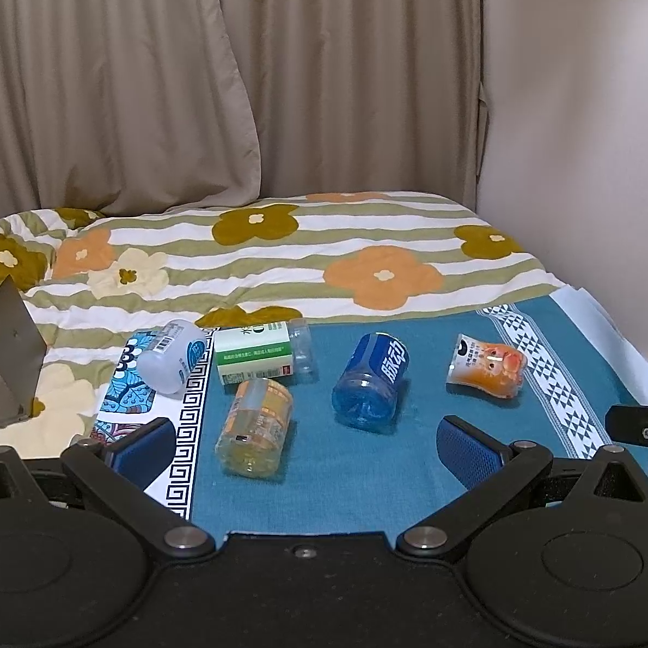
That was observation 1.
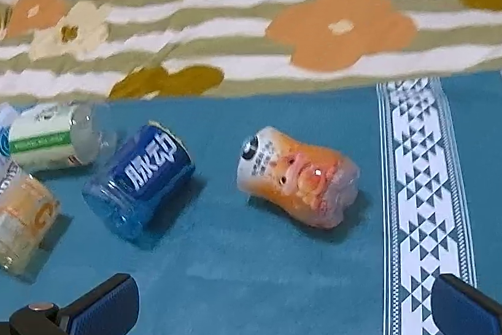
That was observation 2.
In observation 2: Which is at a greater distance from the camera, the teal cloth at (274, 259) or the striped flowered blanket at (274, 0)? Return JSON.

{"result": "striped flowered blanket"}

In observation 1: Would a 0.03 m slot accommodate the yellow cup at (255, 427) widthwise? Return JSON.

{"result": false}

